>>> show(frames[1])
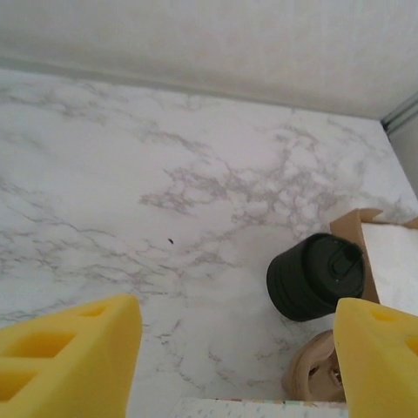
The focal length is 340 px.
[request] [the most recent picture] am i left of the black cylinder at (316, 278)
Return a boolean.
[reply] true
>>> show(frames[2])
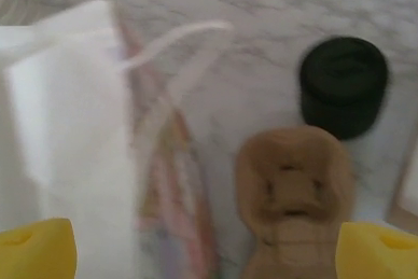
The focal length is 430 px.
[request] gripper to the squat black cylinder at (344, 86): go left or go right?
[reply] right
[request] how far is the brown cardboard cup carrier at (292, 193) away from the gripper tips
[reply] 34.9 cm
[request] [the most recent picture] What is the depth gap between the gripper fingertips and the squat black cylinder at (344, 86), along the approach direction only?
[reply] 29.2 cm
